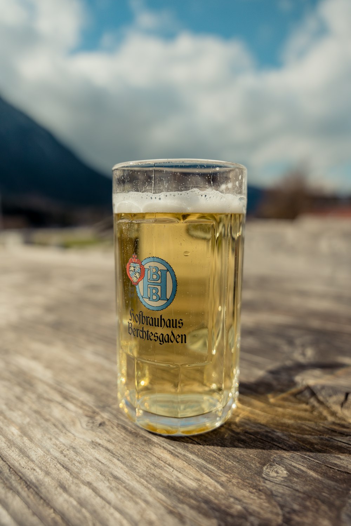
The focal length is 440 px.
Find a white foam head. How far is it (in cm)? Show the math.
Position in the image: (179, 202)
Opposite edges: (113, 202), (245, 202)
Span in pixels = 245 − 113 = 132 px
Real span ≈ 7.7 cm
Distance from the camera = focal length × real span / span in pixels = 440 × 7.7 / 132 = 25.7 cm
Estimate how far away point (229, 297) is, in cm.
27.5
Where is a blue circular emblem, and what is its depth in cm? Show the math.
Position in the image: (157, 284)
Opposite edges: (156, 310), (157, 257)
Span in pixels = √((157 − 156)² + (310 − 257)²) = 53 px
Real span ≈ 2.9 cm
Distance from the camera = focal length × real span / span in pixels = 440 × 2.9 / 53 = 24.1 cm
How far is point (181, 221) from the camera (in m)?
0.252
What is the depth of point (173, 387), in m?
0.259
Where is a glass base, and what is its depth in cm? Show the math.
Position in the image: (181, 422)
Opposite edges: (131, 419), (229, 416)
Span in pixels = √((229 − 131)² + (419 − 416)²) = 98 px
Real span ≈ 5.7 cm
Distance from the camera = focal length × real span / span in pixels = 440 × 5.7 / 98 = 25.6 cm
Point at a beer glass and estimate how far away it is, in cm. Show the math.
Position in the image: (178, 291)
Opposite edges: (178, 161), (178, 434)
Span in pixels = 434 − 161 = 273 px
Real span ≈ 16.1 cm
Distance from the camera = focal length × real span / span in pixels = 440 × 16.1 / 273 = 25.9 cm
